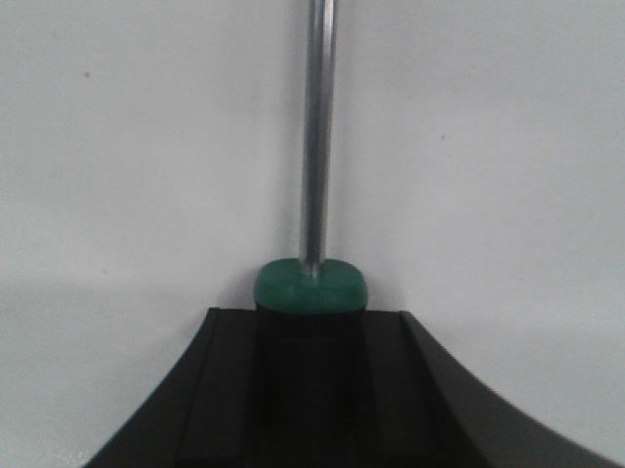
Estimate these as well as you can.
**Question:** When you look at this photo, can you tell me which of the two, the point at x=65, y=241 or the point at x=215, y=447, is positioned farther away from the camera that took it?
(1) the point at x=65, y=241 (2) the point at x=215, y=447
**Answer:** (1)

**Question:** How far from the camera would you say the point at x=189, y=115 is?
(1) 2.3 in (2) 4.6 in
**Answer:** (2)

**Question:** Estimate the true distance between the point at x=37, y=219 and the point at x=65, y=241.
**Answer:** 0.3 in.

